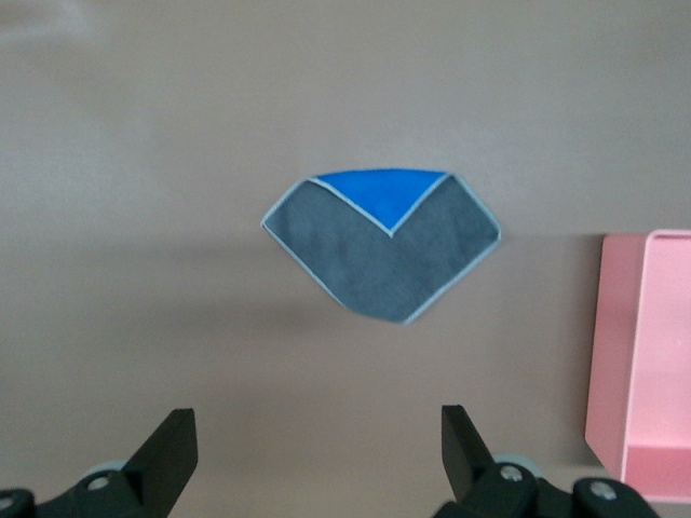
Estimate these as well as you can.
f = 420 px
(1) Find the depth of point (165, 72). Roughly is fine.
Solution: Depth: 55 cm.
(2) Give the depth of point (501, 114) relative to the camera. Roughly is fine.
Solution: Estimated at 54 cm.
(3) What's the z-distance of point (177, 330) from the camera? Roughly is fine.
Solution: Approximately 60 cm.
(4) is point (490, 438) closer than 140 cm to the camera
Return a boolean.
Solution: true
